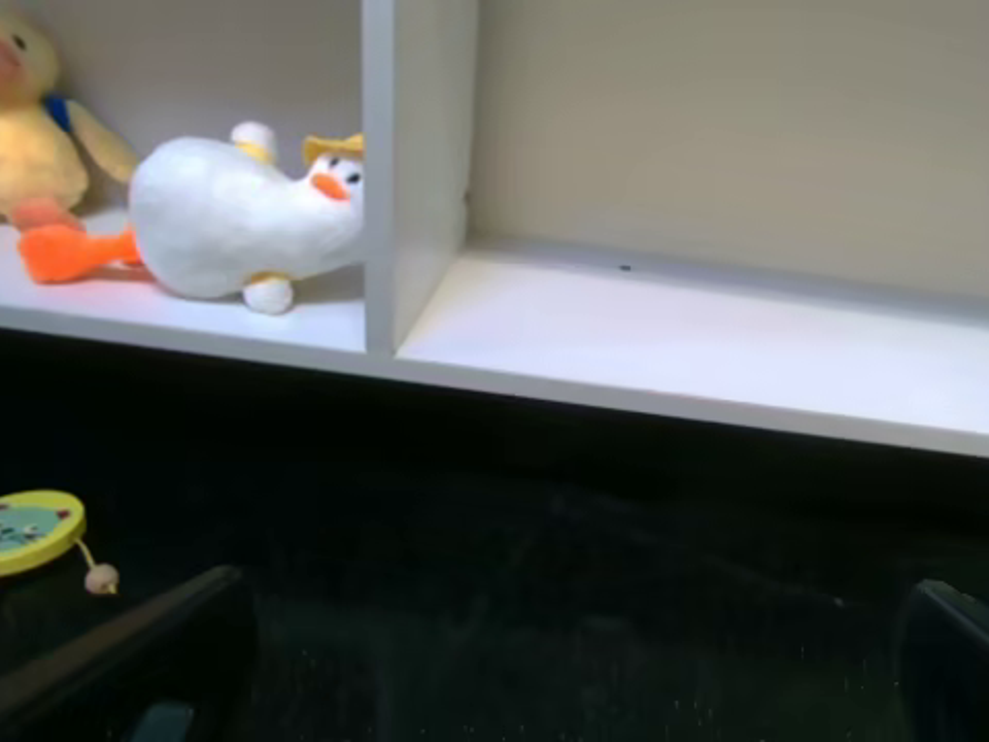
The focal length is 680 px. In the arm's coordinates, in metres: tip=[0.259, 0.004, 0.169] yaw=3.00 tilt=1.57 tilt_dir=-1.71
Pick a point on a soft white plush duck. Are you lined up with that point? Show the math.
Soft white plush duck: at (240, 229)
Spot straight below the gripper: below the image
Offset right in the image ~ -0.157 m
Offset up in the image ~ 0.228 m
Image right, in the arm's axes = (cos(yaw), sin(yaw)) = (cos(3.00), sin(3.00)) = (-0.990, 0.141)
Image up, in the arm's axes = (-sin(yaw), cos(yaw)) = (-0.141, -0.990)
Move = offset right * image right + offset up * image up = -0.157 * (-0.990, 0.141) + 0.228 * (-0.141, -0.990) = (0.123, -0.248) m
New position = tip + move = (0.259, 0.004) + (0.123, -0.248) = (0.382, -0.244) m
Length of the move = sqrt(0.123**2 + (-0.248)**2) = 0.277 m
Lined up (within 0.02 m)? 0.277 >= 0.02, so no
